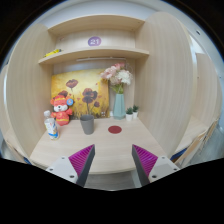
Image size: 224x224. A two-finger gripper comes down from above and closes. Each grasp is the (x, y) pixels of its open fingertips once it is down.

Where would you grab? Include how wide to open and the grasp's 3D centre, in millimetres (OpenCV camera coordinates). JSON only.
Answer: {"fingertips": [[80, 125], [95, 123]], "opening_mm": 90, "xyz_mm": [-141, 74, 488]}

